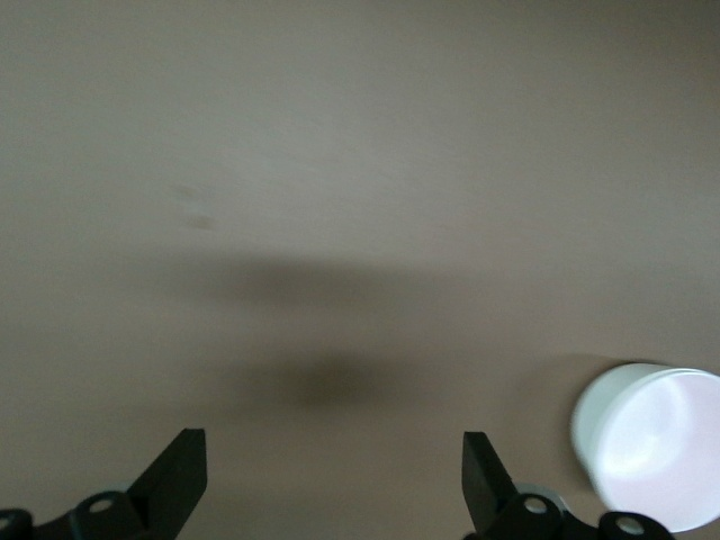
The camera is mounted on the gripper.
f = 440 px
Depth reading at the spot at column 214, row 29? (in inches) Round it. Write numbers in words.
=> ten inches
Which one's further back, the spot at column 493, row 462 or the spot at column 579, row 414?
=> the spot at column 579, row 414
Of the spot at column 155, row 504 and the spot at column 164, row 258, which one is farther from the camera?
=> the spot at column 164, row 258
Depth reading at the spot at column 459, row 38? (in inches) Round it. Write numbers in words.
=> eleven inches
